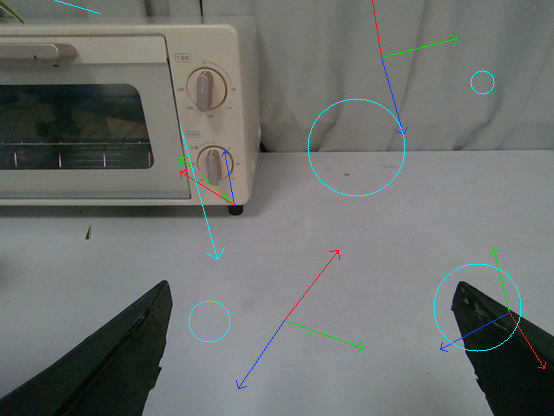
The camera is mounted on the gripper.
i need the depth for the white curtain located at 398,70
~50.1 cm.

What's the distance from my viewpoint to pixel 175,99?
~32.2 cm.

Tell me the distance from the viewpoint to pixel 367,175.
~50.9 cm.

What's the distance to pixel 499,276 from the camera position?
~32.7 cm.

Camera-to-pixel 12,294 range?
~30.8 cm.

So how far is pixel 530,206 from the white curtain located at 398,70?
~25.6 cm.

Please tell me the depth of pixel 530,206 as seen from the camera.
~43.4 cm.

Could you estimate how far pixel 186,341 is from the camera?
~26.5 cm.

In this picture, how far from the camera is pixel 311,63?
~50.2 cm.

